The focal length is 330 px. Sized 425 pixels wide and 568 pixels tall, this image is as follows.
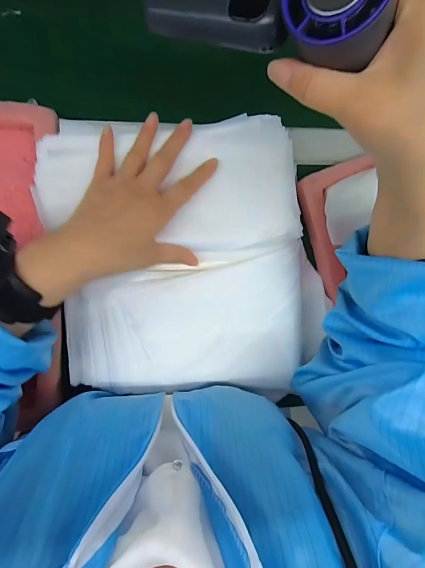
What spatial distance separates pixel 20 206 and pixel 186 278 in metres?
0.20

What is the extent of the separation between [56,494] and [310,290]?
1.040 feet

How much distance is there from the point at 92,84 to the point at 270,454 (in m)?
0.59

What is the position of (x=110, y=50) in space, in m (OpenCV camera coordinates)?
(-0.167, -0.382, 0.536)

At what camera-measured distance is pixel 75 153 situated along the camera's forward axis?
32.0cm

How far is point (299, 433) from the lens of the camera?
0.923ft

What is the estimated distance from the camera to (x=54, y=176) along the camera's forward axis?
31.0cm

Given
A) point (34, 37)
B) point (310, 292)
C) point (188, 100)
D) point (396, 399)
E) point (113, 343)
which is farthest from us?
point (188, 100)

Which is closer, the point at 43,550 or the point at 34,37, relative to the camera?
the point at 43,550

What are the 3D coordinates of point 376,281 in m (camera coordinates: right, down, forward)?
(0.130, -0.002, 0.259)

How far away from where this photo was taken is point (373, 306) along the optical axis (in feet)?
0.88

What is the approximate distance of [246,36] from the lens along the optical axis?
0.20 meters

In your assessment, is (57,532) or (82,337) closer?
(57,532)

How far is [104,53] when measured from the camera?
0.53 metres

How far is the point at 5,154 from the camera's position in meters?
0.34

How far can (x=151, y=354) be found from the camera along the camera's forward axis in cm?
34.2

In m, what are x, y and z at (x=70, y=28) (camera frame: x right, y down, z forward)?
(-0.212, -0.381, 0.489)

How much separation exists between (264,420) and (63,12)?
1.990 ft

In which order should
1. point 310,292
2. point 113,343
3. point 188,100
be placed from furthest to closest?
point 188,100
point 310,292
point 113,343

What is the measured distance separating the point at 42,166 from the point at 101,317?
0.15 meters

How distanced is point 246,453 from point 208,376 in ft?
0.35

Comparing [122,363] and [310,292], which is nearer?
[122,363]

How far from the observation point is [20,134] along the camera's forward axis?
33.6cm
